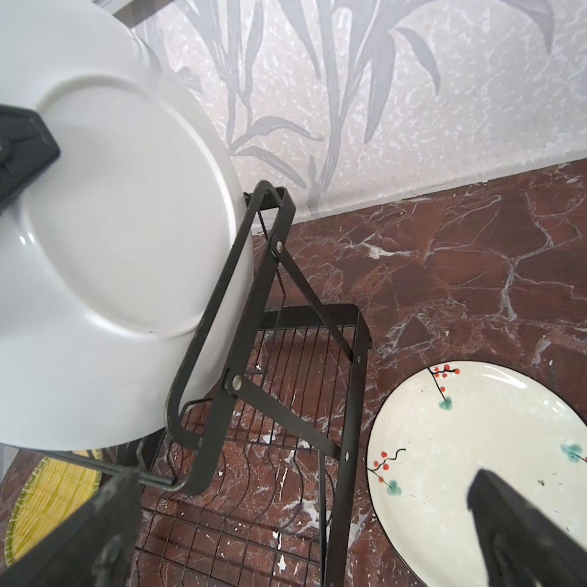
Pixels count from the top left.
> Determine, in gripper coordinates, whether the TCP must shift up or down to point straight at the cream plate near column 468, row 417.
down
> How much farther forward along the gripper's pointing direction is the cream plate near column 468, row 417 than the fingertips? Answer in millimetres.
190 mm
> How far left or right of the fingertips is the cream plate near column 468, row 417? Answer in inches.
right: 6.6 in
